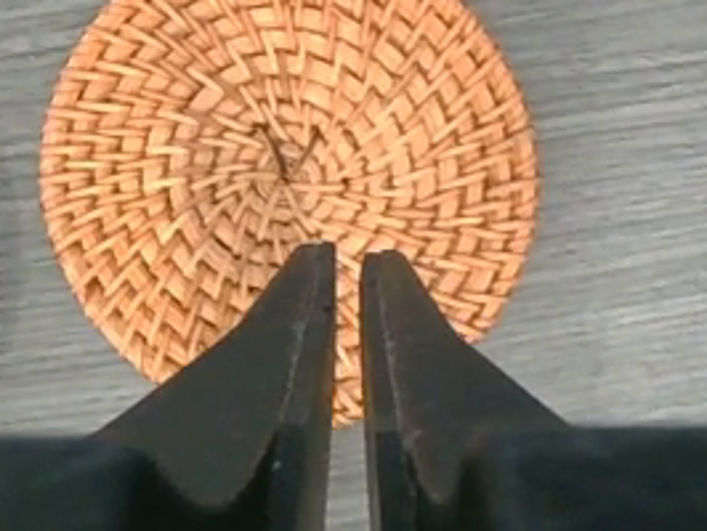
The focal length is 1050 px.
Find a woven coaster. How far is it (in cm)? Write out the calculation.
Location: (283, 91)
Endpoints: (83, 306), (488, 36)
Size in pixels = √((488 − 83)² + (306 − 36)²) = 487 px
Physical size ≈ 9.6 cm
Distance from the camera = focal length × physical size / size in pixels = 1050 × 9.6 / 487 = 20.7 cm
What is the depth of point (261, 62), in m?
0.21
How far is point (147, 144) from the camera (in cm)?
20.5
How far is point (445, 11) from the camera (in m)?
0.21
